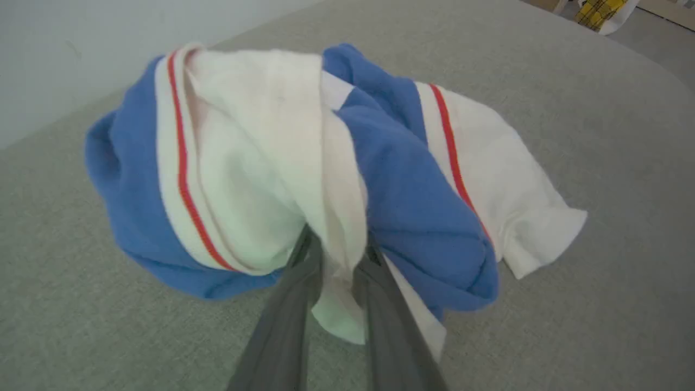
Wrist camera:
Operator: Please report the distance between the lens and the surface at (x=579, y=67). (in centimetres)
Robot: The surface at (x=579, y=67) lies at roughly 30.1 centimetres from the camera.
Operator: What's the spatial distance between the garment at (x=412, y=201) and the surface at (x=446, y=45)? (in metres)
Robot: A string stretched from the garment at (x=412, y=201) to the surface at (x=446, y=45) would measure 0.282 metres.
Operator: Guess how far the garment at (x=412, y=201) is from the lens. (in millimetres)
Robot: The garment at (x=412, y=201) has a depth from the camera of 99 millimetres.
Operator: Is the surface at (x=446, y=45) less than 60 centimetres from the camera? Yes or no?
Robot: Yes
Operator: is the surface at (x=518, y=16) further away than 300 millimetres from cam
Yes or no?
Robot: Yes
